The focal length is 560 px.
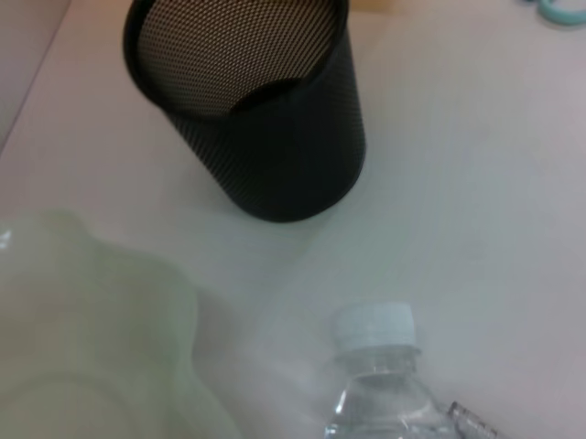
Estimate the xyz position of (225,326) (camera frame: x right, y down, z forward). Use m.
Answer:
(-0.029, 0.050, 0.266)

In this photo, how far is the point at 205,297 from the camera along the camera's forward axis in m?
0.274

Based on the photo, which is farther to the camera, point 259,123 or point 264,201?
point 264,201

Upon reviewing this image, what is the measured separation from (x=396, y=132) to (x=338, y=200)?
0.047 m

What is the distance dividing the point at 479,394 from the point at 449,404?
1.3 cm

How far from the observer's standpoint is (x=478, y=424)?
22.6 cm

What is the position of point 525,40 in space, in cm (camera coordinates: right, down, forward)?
(12.0, -9.2, 28.5)

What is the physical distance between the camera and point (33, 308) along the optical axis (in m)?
0.273

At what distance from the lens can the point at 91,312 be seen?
0.269m

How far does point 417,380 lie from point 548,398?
5.1cm

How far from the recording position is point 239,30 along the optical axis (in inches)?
10.04

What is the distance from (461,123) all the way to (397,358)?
11.9 centimetres

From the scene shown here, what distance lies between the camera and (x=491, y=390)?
0.231 metres

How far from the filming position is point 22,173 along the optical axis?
325mm

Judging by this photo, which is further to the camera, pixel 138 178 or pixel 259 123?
pixel 138 178

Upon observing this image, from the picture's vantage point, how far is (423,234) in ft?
0.855

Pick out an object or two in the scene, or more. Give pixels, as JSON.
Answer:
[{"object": "pen holder", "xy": [248, 101]}]
